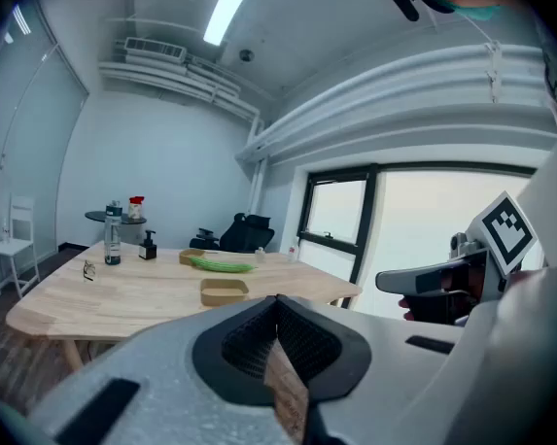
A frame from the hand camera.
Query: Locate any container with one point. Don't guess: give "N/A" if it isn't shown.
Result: 225,290
